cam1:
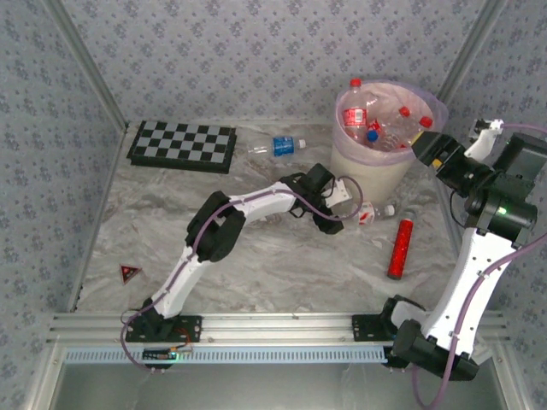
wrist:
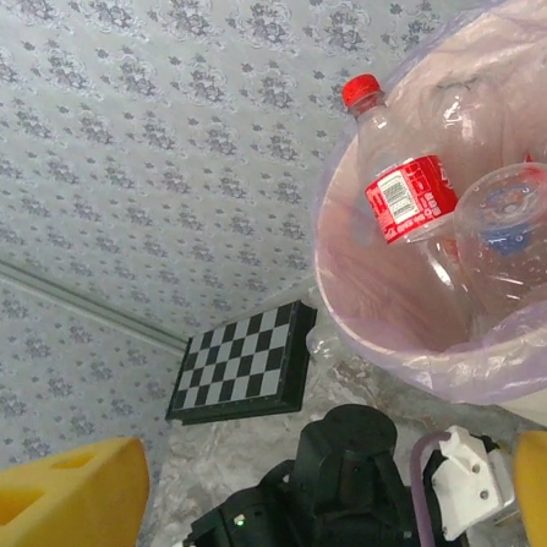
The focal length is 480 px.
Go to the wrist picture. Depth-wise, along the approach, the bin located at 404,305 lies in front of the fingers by 22.2 centimetres.
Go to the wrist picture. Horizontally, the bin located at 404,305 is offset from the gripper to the right.
